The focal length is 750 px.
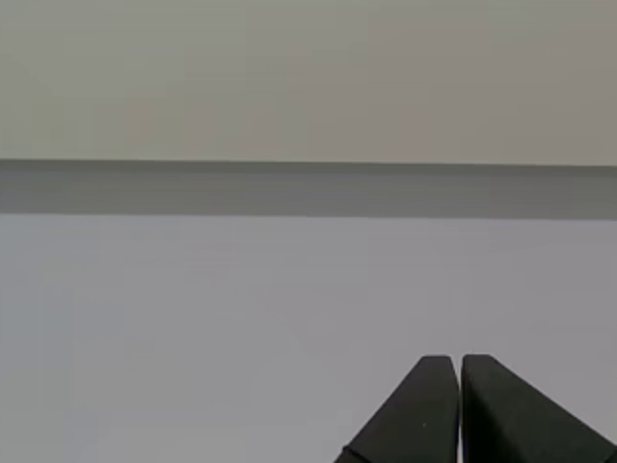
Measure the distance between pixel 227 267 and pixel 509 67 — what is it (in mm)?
237

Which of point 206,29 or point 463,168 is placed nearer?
point 206,29

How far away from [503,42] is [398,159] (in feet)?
0.309

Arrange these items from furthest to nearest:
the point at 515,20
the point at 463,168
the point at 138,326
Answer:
1. the point at 138,326
2. the point at 463,168
3. the point at 515,20

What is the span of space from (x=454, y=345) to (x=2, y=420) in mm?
350

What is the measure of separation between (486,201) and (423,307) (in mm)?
90

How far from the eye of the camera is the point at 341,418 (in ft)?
1.870

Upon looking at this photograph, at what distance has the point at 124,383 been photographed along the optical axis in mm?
575

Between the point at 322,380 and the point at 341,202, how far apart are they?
5.45 inches

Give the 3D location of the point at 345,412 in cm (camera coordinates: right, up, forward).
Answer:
(2.9, -13.9, 56.9)

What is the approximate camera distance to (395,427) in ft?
0.258

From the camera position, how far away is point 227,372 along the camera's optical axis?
22.30 inches

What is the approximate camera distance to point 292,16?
44.8 cm

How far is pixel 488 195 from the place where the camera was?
511 millimetres

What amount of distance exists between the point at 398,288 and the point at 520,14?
0.205 meters

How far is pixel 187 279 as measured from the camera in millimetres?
547

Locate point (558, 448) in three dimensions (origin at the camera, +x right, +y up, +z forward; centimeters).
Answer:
(2.5, -2.1, 7.1)

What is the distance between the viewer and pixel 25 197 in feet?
1.758

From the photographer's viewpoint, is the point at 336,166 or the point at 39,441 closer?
the point at 336,166

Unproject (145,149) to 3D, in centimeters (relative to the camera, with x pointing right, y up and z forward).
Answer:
(-10.0, 5.0, 47.9)

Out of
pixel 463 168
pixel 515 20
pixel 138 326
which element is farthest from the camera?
pixel 138 326

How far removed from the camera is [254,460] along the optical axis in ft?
1.926
